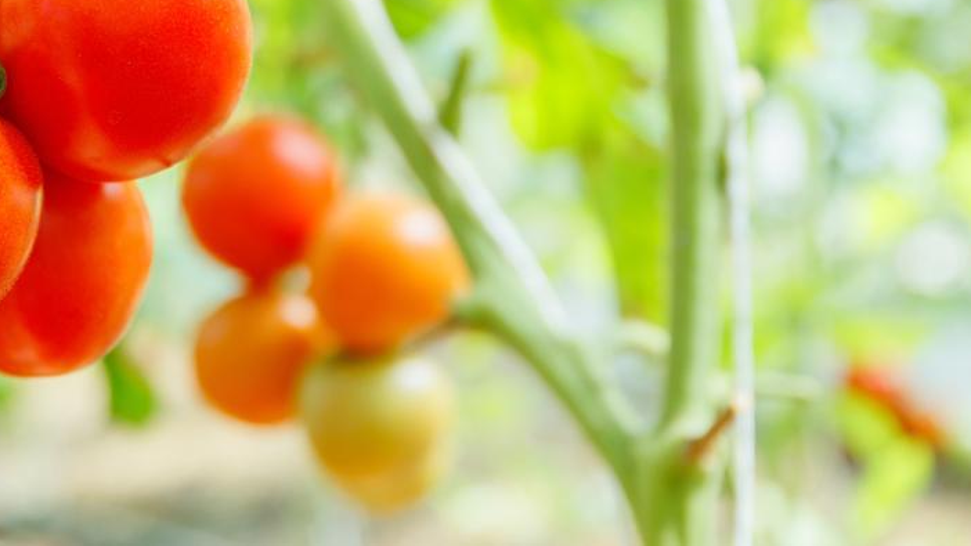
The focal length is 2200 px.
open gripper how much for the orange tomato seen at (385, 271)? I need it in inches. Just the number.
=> 2.2
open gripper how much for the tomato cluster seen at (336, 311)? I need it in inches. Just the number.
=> 4.2
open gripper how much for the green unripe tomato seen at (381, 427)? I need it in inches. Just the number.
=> 2.4
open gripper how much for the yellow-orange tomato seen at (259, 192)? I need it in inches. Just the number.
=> 2.4
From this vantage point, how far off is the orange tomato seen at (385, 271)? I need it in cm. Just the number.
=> 77.2
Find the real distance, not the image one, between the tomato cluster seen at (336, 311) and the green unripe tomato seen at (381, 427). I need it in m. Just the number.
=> 0.048
